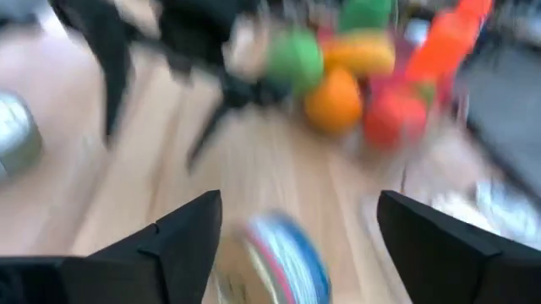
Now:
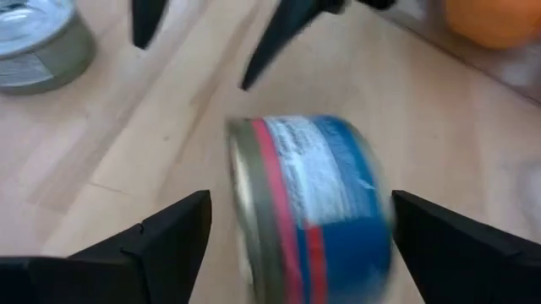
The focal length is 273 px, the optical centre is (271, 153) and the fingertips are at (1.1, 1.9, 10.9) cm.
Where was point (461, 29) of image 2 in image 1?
[315, 118]
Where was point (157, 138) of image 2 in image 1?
[124, 215]
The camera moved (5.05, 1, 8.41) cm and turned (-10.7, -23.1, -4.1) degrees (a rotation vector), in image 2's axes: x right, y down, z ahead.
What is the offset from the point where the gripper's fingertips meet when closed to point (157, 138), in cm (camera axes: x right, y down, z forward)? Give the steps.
Match in image 1: (124, 215)
Lens distortion: small
With the camera's turn undone = (124, 215) rotated by (10.7, 23.1, 4.1) degrees = (246, 153)
Shift in x = 246 - 157 = 89 px
Pixels from centre = 246 - 271 = -25 px
Depth = (focal length × move right - pixels from centre × move ahead) / shift = (273 × 5.05 - (-25) × 8.41) / 89 = (1378.65 - (-210.25)) / 89 = 1588.9 / 89 = 17.9 cm
Right of the camera = (x - centre x) × depth / focal length = (157 - 271) × 17.9 / 273 = -7.5 cm
Down from the camera = (y - centre y) × depth / focal length = (138 - 153) × 17.9 / 273 = -1.0 cm
Offset = (right, down, depth) - fingertips = (-7.5, -1.0, 17.9) - (1.1, 1.9, 10.9) = (-8.6, -2.9, 7.0) cm
Between the fingers? no
